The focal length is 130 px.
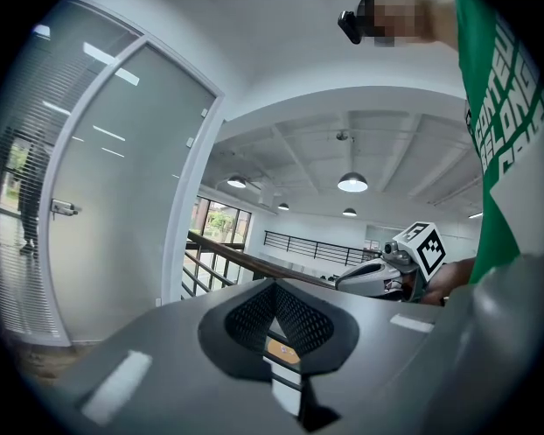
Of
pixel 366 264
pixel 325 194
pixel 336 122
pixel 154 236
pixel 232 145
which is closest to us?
pixel 366 264

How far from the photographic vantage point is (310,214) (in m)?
6.090

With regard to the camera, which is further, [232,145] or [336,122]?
[232,145]

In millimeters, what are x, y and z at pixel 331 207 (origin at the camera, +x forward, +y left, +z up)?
(5520, -2650, 421)

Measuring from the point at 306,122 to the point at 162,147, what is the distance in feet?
8.768

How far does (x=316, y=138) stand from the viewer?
2742mm

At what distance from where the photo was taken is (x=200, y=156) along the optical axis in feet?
3.110

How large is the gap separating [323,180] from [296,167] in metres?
1.314

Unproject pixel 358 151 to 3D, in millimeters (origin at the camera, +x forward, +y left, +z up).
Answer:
(2917, -2296, 1751)

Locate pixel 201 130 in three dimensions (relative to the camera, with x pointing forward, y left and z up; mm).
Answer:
(916, 596, 724)

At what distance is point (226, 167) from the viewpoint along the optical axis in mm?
4277

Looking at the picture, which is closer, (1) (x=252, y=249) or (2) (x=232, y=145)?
(2) (x=232, y=145)

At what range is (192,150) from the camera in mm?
902

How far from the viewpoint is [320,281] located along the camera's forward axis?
21.52 inches

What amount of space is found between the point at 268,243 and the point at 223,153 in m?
4.677

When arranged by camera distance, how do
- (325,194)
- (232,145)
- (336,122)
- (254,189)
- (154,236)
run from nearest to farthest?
(154,236) → (336,122) → (232,145) → (254,189) → (325,194)

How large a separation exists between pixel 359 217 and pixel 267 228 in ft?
14.652

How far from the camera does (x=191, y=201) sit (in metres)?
0.953

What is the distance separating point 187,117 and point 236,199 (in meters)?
4.087

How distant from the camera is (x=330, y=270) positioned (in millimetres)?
5368

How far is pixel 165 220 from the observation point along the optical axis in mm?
840

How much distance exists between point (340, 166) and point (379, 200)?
2829 mm

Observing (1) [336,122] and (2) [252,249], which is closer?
(1) [336,122]
